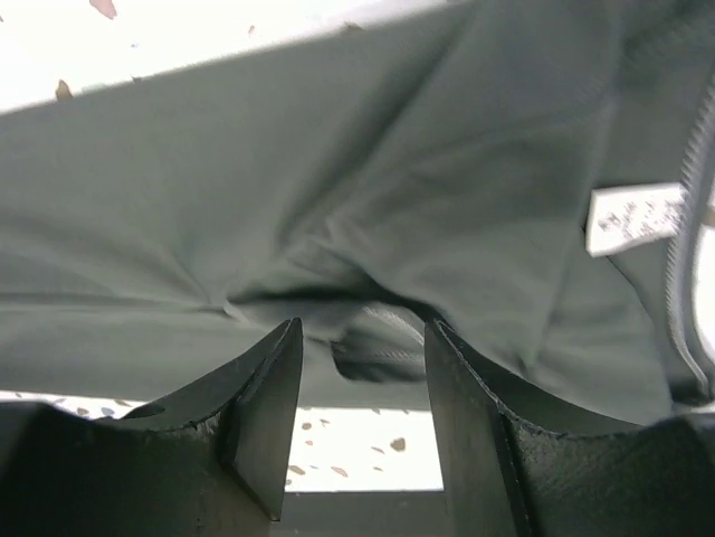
Q1. Splitting the image down the middle, would the right piece hold less or more of the white neck label at <629, 217> than the left piece?
A1. more

Q2. If a right-to-left scan line sweeps across the photo, does it pass the gripper after or before the white neck label at <629, 217>?
A2. after

